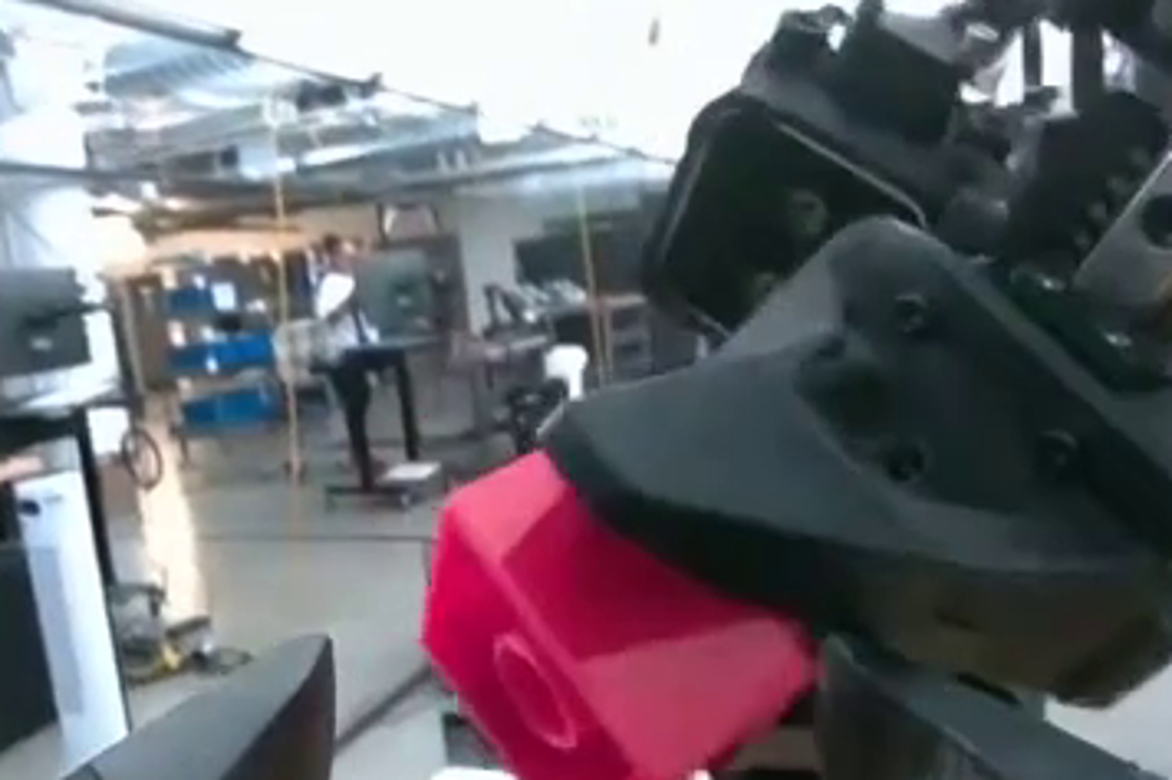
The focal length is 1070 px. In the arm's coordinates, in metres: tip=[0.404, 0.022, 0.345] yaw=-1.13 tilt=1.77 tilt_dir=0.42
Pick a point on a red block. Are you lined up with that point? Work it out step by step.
Red block: at (600, 676)
Going straight down, the gripper lands at: (590, 689)
Gap right in the picture: about 0.000 m
Gap up in the picture: about -0.001 m
Picture right, in the arm's axes = (cos(yaw), sin(yaw)) = (cos(-1.13), sin(-1.13)) = (0.427, -0.904)
Picture up, in the arm's axes = (-sin(yaw), cos(yaw)) = (0.904, 0.427)
Move = gap right * picture right + gap up * picture up = 0.000 * (0.427, -0.904) + (-0.001) * (0.904, 0.427) = (-0.001, 0.000) m
Goal = tip + move = (0.404, 0.022) + (-0.001, 0.000) = (0.403, 0.022) m
Distance to move = sqrt((-0.001)^2 + 0.000^2) = 0.001 m
Lined up (within 0.02 m)? 0.001 < 0.02, so yes
